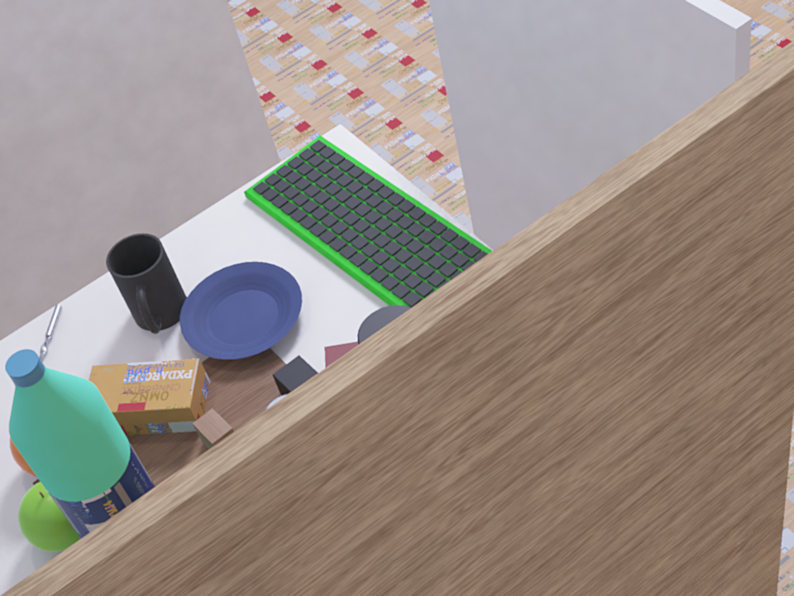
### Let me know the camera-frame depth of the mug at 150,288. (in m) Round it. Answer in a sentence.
Relative to the camera, the mug at 150,288 sits at a depth of 1.5 meters.

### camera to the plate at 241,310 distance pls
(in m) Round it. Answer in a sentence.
The estimated depth of the plate at 241,310 from the camera is 1.5 meters.

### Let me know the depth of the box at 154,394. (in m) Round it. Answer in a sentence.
Relative to the camera, the box at 154,394 sits at a depth of 1.4 meters.

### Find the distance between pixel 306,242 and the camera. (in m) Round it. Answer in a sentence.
The distance from the camera to pixel 306,242 comes out to 1.6 meters.

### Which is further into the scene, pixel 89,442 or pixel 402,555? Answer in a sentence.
From the camera's viewpoint, the farther of pixel 89,442 and pixel 402,555 is pixel 89,442.

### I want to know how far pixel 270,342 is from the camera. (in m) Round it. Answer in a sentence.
The depth of pixel 270,342 is 1.5 meters.

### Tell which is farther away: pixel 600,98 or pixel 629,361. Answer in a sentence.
Of pixel 600,98 and pixel 629,361, the one with the larger depth is pixel 600,98.

